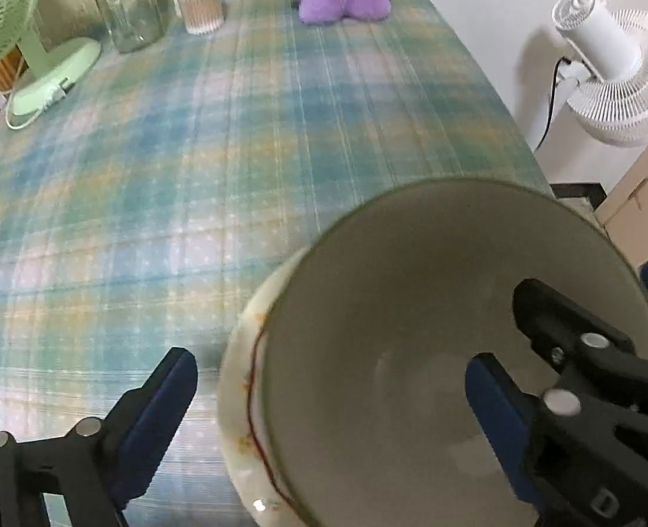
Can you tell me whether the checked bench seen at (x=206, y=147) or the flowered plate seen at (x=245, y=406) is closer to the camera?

The flowered plate.

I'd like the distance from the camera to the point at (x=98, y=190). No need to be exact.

284 mm.

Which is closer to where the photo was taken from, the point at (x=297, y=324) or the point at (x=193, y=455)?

The point at (x=297, y=324).

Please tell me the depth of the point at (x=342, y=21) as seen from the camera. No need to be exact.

392 mm.

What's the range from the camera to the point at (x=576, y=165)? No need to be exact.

968 mm.

